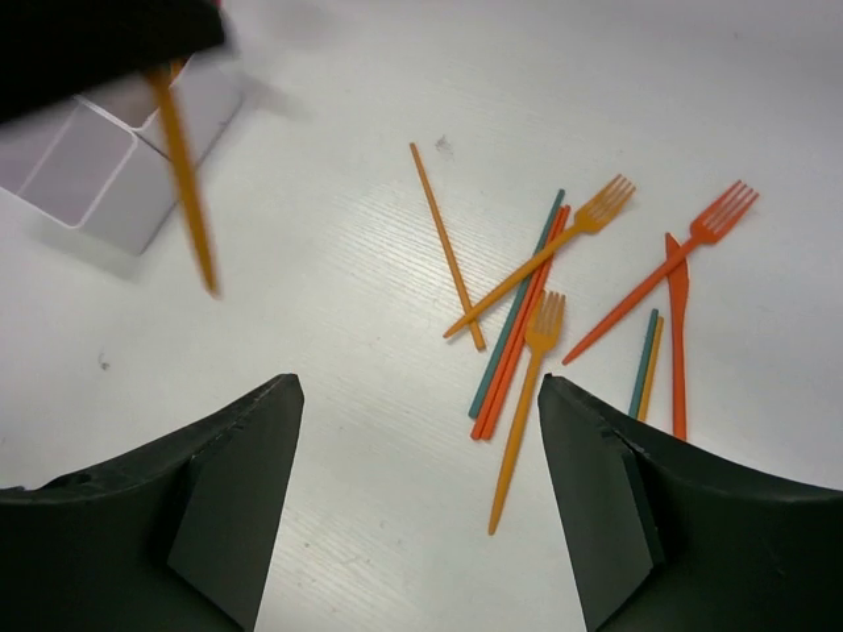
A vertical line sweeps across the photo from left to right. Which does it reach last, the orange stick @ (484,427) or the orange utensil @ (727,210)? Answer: the orange utensil
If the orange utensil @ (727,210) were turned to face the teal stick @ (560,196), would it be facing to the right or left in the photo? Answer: left
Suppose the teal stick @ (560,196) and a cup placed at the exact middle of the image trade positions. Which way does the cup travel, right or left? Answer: right
